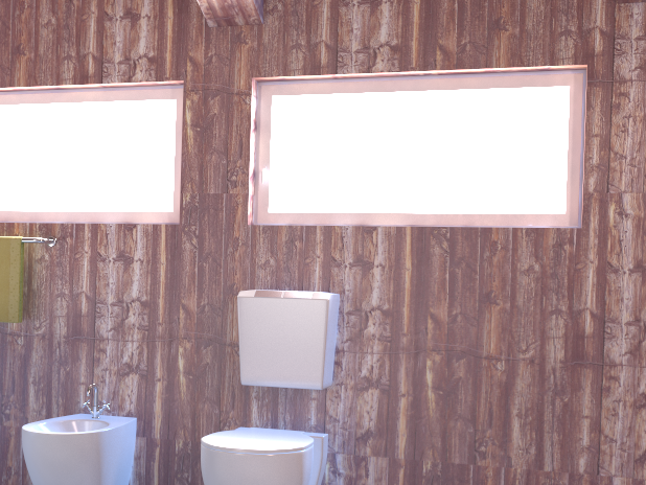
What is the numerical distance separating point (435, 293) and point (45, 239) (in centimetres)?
162

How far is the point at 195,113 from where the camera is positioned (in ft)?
12.3

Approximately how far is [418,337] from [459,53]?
106cm

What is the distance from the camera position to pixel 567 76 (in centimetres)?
347

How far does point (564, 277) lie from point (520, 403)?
1.59 feet

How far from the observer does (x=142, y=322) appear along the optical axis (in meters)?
3.75

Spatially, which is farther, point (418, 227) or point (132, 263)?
point (132, 263)

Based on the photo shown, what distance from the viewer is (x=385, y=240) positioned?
3535 mm

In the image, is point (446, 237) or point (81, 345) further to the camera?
point (81, 345)

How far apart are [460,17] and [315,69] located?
1.88 ft

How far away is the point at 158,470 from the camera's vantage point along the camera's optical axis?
12.1 feet

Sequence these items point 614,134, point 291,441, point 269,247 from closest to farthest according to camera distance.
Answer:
point 291,441 → point 614,134 → point 269,247

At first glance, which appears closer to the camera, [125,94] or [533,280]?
[533,280]

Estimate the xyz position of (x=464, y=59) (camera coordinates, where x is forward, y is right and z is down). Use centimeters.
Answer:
(350, 52, -67)

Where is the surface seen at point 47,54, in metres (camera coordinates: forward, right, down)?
(3.92, -1.17, -0.80)

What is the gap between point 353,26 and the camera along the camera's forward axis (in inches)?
142

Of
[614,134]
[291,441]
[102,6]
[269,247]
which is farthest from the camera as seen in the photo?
[102,6]

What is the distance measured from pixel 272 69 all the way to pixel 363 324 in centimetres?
106

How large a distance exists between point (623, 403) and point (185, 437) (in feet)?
5.47

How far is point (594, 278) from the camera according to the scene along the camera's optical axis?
132 inches

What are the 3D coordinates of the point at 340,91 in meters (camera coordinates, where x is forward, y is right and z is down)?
(3.68, 0.06, -0.59)

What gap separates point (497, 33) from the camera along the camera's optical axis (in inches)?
137

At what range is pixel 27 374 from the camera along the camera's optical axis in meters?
3.87
